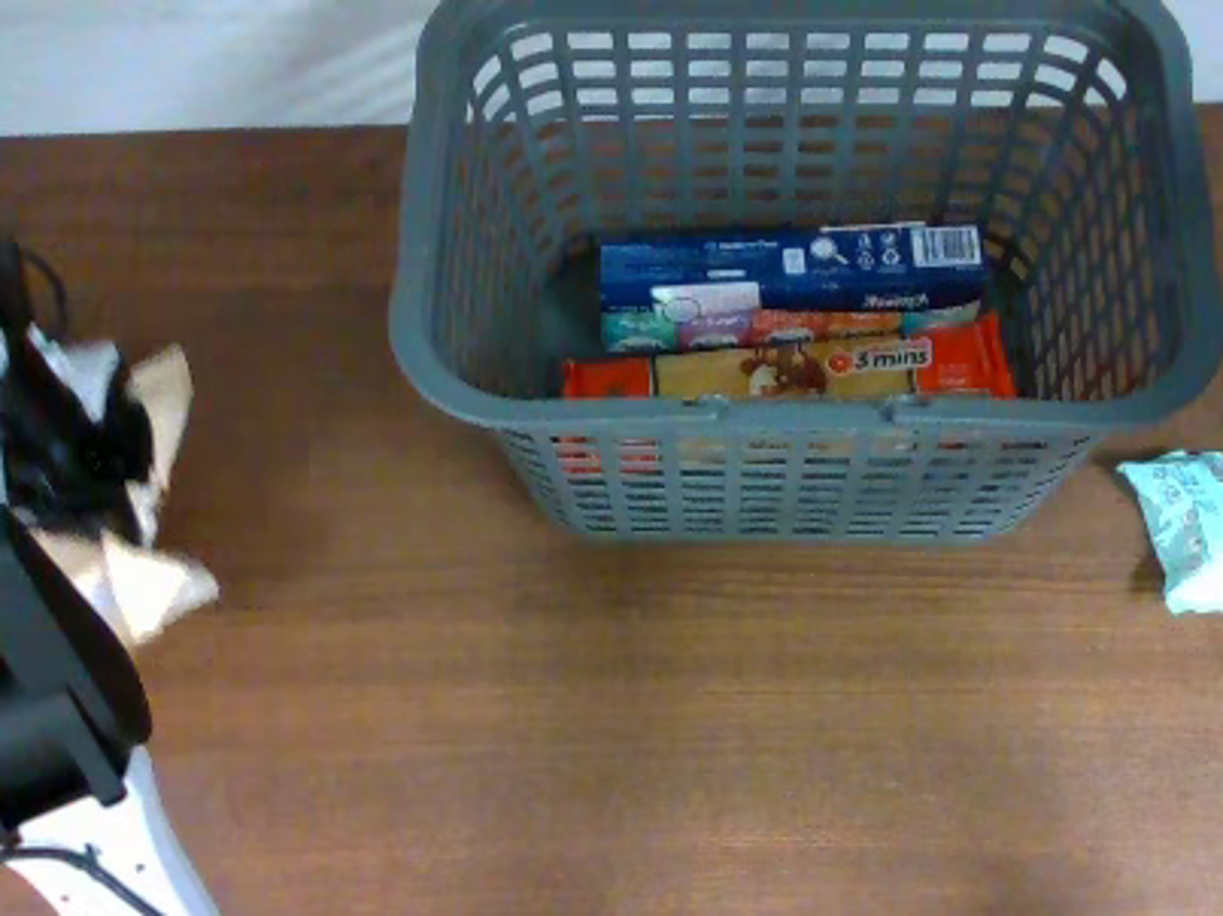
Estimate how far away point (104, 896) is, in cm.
60.8
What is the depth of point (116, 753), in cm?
59.4
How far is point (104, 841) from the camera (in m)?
0.60
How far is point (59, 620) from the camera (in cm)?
55.6
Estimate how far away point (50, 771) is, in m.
0.58
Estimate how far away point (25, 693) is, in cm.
57.0
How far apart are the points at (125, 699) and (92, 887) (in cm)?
8.6
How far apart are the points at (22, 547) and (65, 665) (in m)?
0.05
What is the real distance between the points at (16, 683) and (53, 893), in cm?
9.9
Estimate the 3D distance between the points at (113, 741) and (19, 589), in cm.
7.8
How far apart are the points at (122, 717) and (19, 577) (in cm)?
7.4
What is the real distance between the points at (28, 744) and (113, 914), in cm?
9.2
